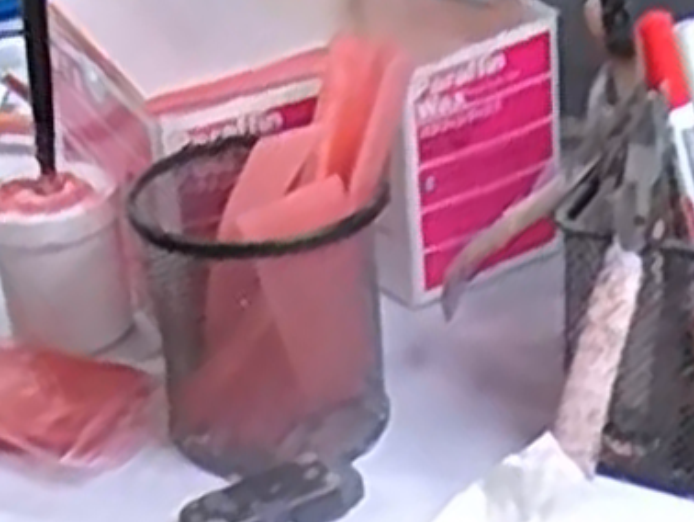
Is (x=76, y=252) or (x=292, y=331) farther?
(x=76, y=252)

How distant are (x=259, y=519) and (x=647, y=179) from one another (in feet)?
0.532

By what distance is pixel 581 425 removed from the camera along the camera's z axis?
42.2 cm

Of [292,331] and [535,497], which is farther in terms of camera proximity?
[292,331]

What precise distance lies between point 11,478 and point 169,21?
0.850 ft

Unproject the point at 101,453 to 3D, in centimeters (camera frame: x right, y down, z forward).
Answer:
(-8.9, 7.0, 50.5)

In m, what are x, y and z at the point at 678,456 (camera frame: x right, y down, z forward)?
(0.108, 0.064, 0.469)

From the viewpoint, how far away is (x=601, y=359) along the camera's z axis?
1.391 feet

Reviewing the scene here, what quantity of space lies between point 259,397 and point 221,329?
0.030 meters

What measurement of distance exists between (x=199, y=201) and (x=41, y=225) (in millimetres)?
65

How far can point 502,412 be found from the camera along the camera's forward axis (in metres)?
0.531

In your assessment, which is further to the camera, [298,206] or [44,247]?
[44,247]

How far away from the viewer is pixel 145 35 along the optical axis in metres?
0.669

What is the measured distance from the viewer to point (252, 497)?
45.9cm

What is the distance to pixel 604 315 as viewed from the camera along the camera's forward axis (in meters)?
0.424

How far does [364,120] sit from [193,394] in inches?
5.07

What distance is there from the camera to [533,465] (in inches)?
16.72

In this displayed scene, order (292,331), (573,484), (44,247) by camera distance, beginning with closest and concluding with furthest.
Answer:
(573,484) < (292,331) < (44,247)

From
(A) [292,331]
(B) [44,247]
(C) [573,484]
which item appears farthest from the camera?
(B) [44,247]

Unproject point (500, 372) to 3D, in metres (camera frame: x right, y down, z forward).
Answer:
(0.059, 0.043, 0.551)

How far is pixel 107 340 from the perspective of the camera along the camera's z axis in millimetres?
581

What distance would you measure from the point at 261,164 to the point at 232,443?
10.9 cm

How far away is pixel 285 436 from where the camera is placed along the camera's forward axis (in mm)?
499
